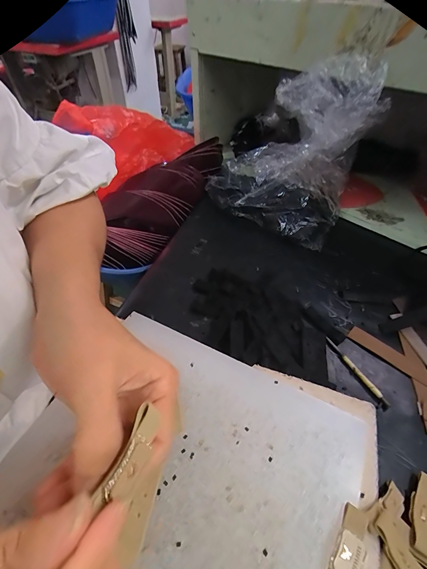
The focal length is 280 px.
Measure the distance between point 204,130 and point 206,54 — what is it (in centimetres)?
13.3

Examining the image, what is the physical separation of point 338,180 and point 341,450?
0.46 meters

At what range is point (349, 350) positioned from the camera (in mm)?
346

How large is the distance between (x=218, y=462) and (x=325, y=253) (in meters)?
0.35

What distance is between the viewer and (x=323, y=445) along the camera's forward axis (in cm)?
24.0

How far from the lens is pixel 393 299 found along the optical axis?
0.40m

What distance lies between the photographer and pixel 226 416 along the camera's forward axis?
0.25 m

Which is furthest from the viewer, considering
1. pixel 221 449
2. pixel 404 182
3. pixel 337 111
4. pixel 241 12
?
pixel 404 182

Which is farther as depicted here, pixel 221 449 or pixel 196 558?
pixel 221 449

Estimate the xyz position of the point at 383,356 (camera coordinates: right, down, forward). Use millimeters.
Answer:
(204, 86, 343)

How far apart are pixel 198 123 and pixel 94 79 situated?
191.3cm

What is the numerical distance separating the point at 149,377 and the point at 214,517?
0.408 ft

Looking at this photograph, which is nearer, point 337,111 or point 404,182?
point 337,111

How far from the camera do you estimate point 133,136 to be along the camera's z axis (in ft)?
1.74

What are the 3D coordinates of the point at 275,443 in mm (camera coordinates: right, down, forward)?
(51, 131, 236)

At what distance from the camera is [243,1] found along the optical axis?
1.492 feet

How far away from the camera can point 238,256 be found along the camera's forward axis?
1.512ft

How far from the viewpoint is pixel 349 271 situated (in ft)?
1.45

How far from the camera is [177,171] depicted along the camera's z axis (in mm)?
540

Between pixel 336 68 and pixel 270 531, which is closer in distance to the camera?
pixel 270 531

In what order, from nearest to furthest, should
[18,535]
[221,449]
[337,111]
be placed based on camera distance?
[18,535]
[221,449]
[337,111]

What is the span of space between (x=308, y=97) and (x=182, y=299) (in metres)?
0.34

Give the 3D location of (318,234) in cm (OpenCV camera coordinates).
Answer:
(17.6, -8.3, 47.6)
